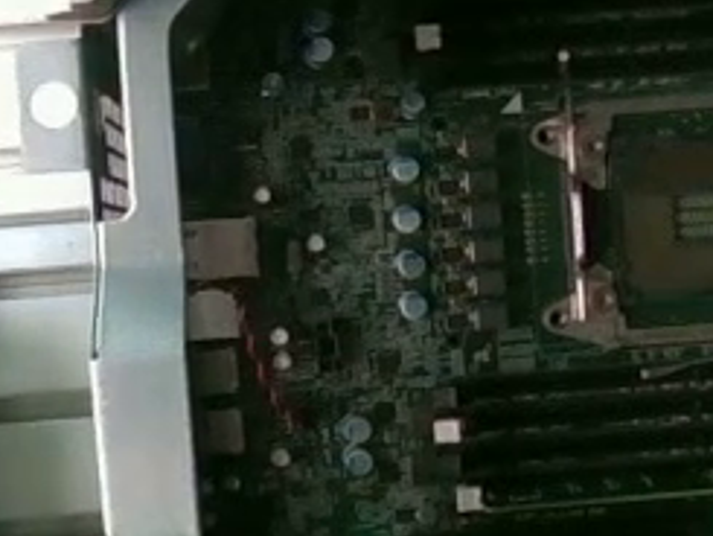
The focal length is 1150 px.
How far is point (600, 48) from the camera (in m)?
0.349
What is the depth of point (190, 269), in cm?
32.2
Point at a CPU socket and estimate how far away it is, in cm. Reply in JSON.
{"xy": [699, 196], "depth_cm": 35.1}
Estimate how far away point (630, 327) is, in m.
0.351
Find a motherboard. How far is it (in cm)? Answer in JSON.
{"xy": [673, 316], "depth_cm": 35.2}
